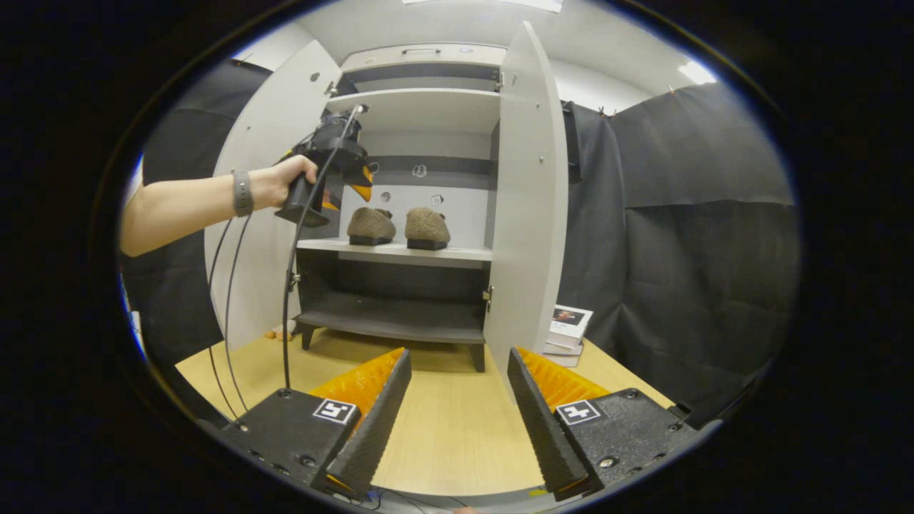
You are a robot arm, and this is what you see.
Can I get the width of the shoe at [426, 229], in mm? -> About 79 mm.
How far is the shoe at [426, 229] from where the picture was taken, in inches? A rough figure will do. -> It's about 16 in away.
